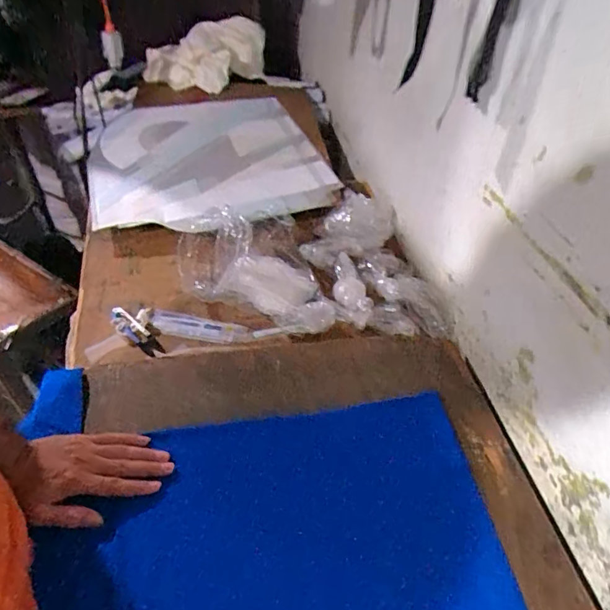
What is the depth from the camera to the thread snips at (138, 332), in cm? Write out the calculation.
Opposite edges: (112, 309), (165, 354)
True size across the view: about 11.2 cm
Apparent size = sqrt((165 - 112)^2 + (354 - 309)^2) = 70 px
Focal length: about 480 px
Distance = focal length * true size / apparent size = 480 * 11.2 / 70 = 76.8 cm
